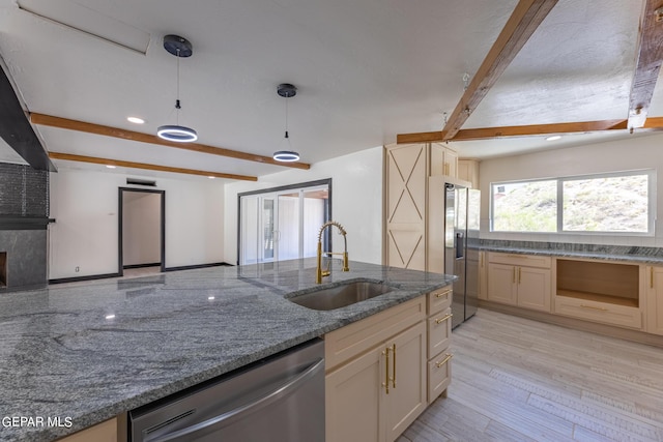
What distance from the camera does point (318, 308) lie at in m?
1.86

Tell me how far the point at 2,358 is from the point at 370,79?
2.36 m

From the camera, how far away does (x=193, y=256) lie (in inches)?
286

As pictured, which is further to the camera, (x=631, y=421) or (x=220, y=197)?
(x=220, y=197)

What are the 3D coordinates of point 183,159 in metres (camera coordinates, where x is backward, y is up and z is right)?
(-4.70, 1.07, -2.60)

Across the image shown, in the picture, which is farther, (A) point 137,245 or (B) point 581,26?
(A) point 137,245

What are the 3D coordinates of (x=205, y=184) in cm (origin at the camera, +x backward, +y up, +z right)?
(-753, 102, -354)

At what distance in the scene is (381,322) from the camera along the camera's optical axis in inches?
58.1

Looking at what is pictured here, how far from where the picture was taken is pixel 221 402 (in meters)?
0.86

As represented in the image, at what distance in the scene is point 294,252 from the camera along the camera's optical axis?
606 cm

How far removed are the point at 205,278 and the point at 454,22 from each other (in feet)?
7.36

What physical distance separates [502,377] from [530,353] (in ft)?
2.24

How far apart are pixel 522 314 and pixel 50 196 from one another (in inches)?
333

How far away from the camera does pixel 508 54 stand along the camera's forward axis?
4.53 ft

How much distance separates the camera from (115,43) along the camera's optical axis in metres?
1.62

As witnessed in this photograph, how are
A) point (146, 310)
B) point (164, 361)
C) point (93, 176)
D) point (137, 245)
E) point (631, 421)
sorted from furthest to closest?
point (137, 245)
point (93, 176)
point (631, 421)
point (146, 310)
point (164, 361)

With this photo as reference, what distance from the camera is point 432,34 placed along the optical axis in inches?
61.2

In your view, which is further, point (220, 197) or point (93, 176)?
point (220, 197)

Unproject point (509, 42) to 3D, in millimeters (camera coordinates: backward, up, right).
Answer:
(-1296, 864, 861)

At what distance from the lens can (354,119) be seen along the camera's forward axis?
288cm

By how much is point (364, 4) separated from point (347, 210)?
3.23 m

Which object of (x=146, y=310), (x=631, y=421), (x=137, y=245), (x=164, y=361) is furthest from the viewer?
(x=137, y=245)

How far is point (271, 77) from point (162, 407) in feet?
6.74
